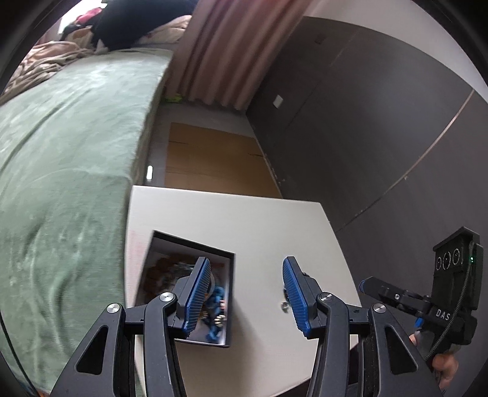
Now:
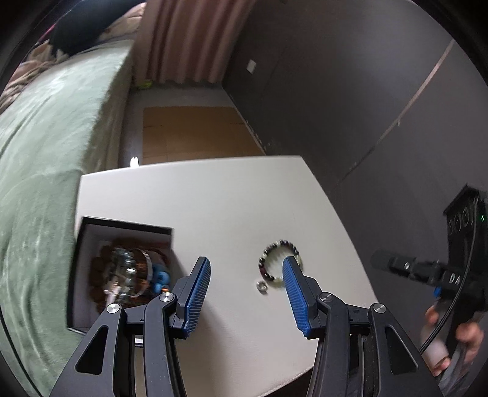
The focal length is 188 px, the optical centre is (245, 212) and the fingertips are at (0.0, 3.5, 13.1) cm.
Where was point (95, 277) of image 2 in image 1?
[150, 284]
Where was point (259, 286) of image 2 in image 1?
[283, 306]
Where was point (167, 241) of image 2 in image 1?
[222, 262]
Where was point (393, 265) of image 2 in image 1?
[384, 295]
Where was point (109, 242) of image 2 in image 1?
[166, 255]
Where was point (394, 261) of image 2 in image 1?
[385, 291]
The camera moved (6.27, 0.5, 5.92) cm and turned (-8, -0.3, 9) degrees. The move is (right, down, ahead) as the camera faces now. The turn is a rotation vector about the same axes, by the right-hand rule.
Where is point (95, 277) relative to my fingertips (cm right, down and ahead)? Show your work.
Match in image 1: (150, 284)
Lens distortion: too large to triangulate
Depth ≈ 14.8 cm
Right of the camera ≈ -16.3 cm
Down from the camera ≈ 7.2 cm
From the fingertips = (right, down, depth) − fingertips = (-16.3, 7.2, 14.8) − (0.0, 3.5, 13.1) = (-16.3, 3.7, 1.7) cm
Would the fingertips close on that exact spot? no
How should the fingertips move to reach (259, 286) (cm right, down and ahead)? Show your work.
Match in image 1: (283, 306)
Lens distortion: too large to triangulate
Depth ≈ 22.7 cm
Right of the camera ≈ 1.9 cm
Down from the camera ≈ 9.5 cm
From the fingertips = (right, down, depth) − fingertips = (1.9, 9.5, 22.7) − (0.0, 3.5, 13.1) = (1.9, 6.0, 9.6) cm
Would the fingertips close on that exact spot? no
